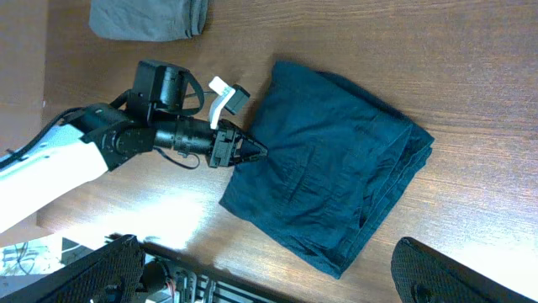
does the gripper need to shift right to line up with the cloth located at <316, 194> Yes.
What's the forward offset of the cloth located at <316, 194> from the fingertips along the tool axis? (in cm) About 30.9cm along the axis.
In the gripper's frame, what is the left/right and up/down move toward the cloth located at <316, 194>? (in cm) Move 8.0cm to the right and 18.2cm down.
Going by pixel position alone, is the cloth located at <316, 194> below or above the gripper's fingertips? In the photo, the cloth located at <316, 194> is above the gripper's fingertips.
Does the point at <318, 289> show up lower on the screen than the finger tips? Yes.
